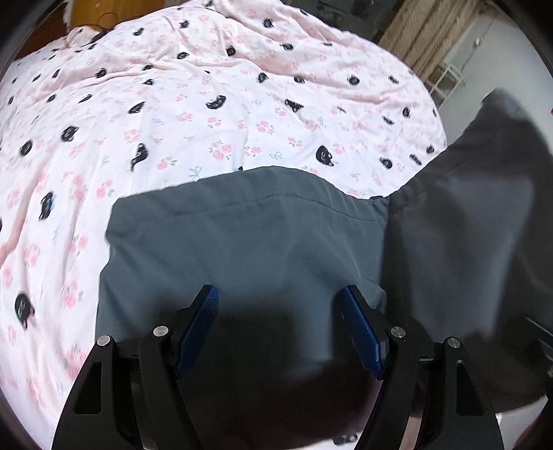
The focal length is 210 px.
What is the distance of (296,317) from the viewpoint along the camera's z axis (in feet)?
0.347

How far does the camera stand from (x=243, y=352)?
9.5cm

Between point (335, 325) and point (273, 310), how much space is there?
35mm

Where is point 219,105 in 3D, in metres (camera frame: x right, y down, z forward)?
(-0.081, -0.181, 0.251)

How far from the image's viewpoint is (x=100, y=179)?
0.153 meters

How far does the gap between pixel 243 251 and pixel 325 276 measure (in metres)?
0.047

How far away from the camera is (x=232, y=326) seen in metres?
0.100

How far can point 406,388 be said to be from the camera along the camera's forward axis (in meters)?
0.042

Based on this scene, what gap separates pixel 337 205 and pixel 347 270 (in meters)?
0.044

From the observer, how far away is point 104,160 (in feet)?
0.535

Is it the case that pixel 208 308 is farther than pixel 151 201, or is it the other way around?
pixel 151 201

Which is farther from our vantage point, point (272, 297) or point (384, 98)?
point (384, 98)

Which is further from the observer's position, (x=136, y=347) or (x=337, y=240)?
(x=337, y=240)

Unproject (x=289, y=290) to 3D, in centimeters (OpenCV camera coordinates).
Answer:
(0.7, 3.0, 11.0)

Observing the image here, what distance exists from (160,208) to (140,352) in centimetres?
8.3

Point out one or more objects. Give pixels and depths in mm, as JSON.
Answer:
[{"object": "grey garment", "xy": [249, 235], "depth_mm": 116}, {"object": "pink bedspread", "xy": [207, 114], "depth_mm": 238}]

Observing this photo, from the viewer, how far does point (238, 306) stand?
0.344ft

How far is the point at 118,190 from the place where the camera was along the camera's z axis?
6.09 inches
